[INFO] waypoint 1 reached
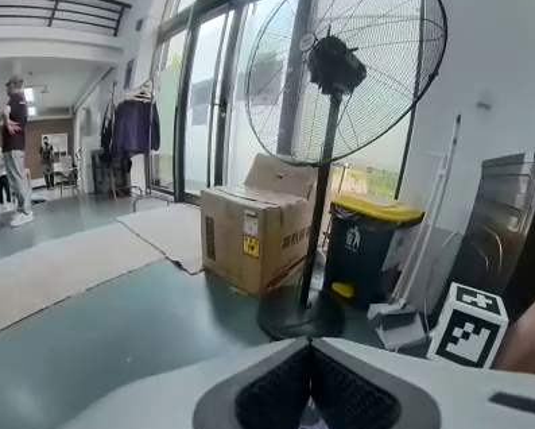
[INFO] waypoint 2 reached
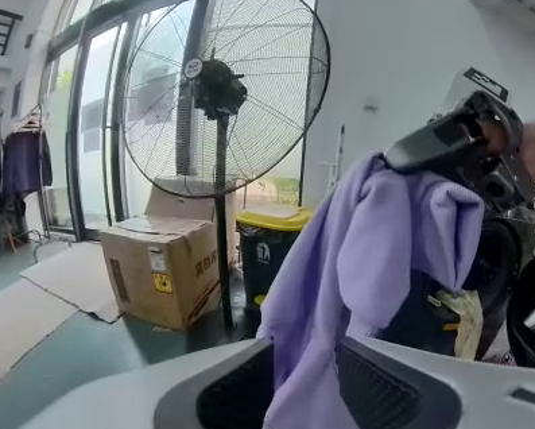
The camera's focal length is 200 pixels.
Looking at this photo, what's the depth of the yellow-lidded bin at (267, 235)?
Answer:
0.902m.
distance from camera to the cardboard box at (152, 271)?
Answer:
0.830m.
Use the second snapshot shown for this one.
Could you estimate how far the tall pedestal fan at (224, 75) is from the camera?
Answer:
0.593m.
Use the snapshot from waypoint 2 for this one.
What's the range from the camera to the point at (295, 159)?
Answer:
1.485m.
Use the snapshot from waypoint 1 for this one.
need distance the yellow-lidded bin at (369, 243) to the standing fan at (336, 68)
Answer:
0.699m.
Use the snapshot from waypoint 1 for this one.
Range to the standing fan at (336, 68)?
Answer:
0.556m.
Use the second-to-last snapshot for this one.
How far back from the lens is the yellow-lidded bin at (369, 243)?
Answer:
0.820m.
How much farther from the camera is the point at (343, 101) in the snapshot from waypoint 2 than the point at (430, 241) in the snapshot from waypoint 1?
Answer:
0.321m.
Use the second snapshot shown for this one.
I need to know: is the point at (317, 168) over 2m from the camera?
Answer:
Nope.
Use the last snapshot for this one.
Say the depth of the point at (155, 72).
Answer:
1.554m.
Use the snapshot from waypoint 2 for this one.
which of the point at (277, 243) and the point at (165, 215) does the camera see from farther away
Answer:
The point at (165, 215).
